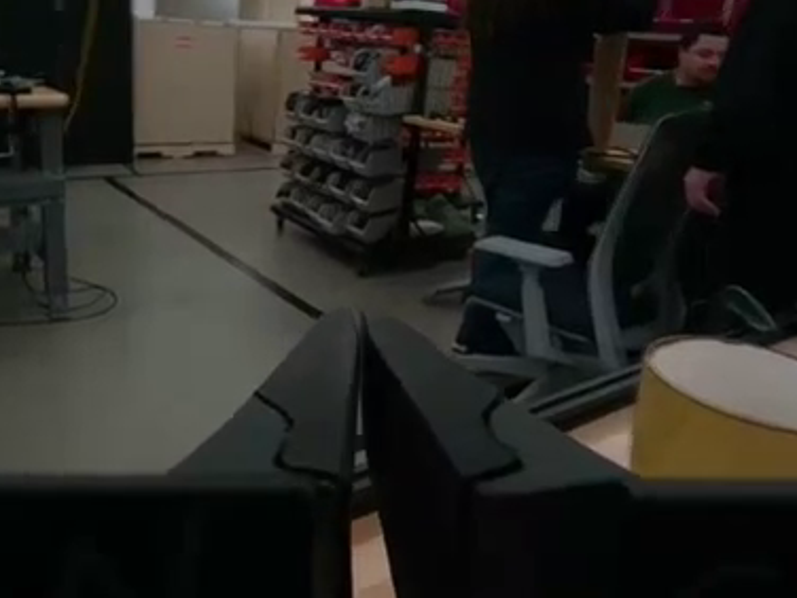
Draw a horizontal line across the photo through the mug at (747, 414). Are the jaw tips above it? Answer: Yes.
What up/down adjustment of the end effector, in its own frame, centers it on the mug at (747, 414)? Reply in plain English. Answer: Move 11.7 cm down.
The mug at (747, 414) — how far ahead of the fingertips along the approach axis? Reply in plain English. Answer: Still 14.9 cm.
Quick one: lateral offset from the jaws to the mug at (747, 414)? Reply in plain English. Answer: From here, 17.7 cm to the right.
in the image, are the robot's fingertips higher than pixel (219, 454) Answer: Yes.
